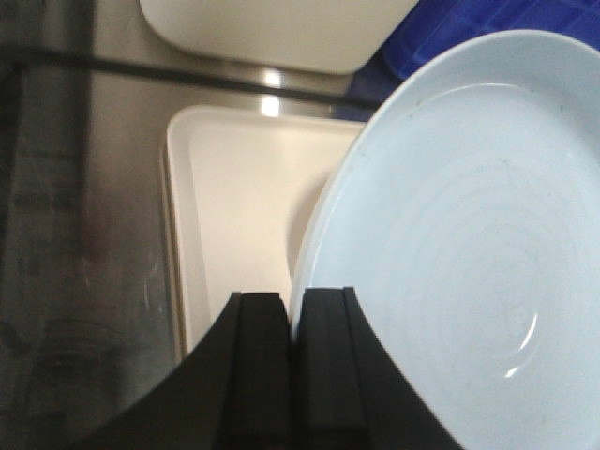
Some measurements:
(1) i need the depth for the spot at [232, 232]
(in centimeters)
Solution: 32.4 centimeters
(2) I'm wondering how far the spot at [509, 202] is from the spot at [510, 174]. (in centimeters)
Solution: 1.0 centimeters
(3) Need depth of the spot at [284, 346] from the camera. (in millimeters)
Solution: 93 millimeters
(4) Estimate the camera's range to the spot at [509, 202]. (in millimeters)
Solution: 164 millimeters
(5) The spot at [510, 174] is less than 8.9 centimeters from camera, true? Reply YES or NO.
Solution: NO
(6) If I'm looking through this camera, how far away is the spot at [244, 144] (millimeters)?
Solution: 365 millimeters
